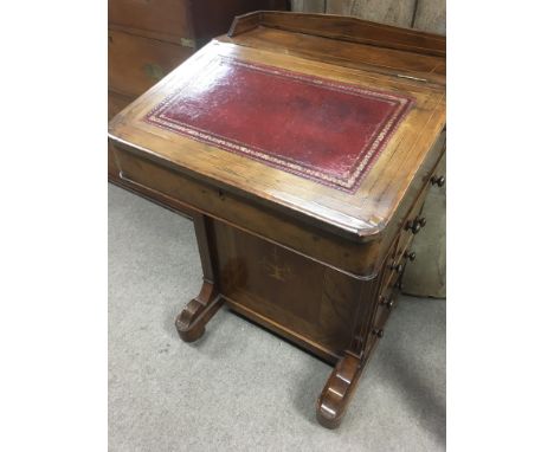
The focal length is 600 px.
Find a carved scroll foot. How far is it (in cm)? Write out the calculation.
Pixel: (339, 392)
Edges: (323, 426), (353, 356)
Apparent size = √((353 - 323)² + (426 - 356)²) = 76 px
Real size ≈ 17.1 cm
Distance from the camera = focal length × real size / apparent size = 600 × 17.1 / 76 = 135.0 cm
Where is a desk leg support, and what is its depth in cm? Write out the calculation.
Pixel: (207, 291)
Edges: (193, 341), (208, 218)
Apparent size = √((208 - 193)² + (341 - 218)²) = 124 px
Real size ≈ 31.4 cm
Distance from the camera = focal length × real size / apparent size = 600 × 31.4 / 124 = 151.9 cm
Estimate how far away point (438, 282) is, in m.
1.601
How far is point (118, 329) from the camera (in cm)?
160.3
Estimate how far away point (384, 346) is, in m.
1.553
